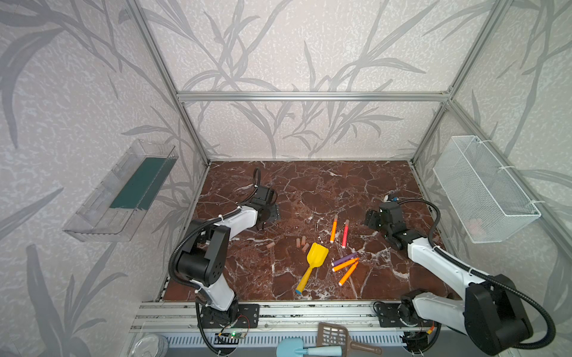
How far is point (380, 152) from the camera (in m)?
1.264
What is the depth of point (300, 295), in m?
0.798
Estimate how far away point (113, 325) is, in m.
0.667
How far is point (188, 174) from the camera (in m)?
1.109
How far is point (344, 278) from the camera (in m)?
0.828
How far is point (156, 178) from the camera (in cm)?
67.0
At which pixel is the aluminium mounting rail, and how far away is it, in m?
(272, 315), 0.768 m
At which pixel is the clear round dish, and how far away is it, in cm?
(148, 341), 66.1 cm
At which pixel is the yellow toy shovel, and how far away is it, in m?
(317, 255), 0.882 m
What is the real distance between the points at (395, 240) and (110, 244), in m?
0.848
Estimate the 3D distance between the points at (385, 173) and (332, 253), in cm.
54.4
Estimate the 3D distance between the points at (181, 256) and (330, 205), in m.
0.699
